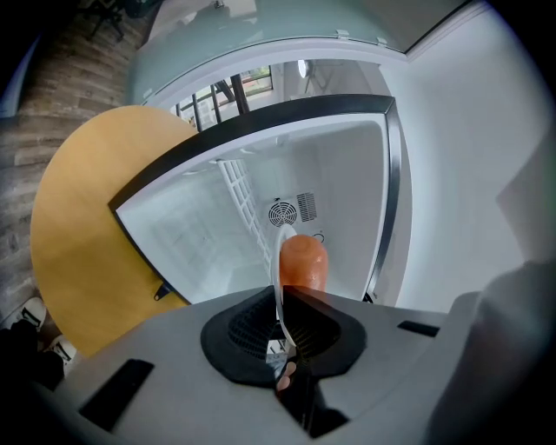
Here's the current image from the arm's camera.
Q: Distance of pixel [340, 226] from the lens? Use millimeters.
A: 298 millimeters.
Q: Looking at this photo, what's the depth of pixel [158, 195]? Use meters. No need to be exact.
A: 0.22 meters.
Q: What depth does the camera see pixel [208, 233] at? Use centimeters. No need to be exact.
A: 38 centimeters.
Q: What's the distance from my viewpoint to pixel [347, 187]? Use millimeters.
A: 217 millimeters.
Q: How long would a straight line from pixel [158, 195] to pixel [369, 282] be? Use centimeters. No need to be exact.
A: 48 centimeters.
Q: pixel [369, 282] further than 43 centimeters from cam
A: No.
